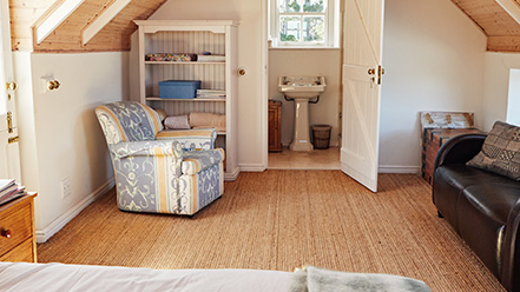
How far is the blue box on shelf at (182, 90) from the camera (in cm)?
614.5
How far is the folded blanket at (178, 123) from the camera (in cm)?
615.6
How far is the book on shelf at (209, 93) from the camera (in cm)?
619.9
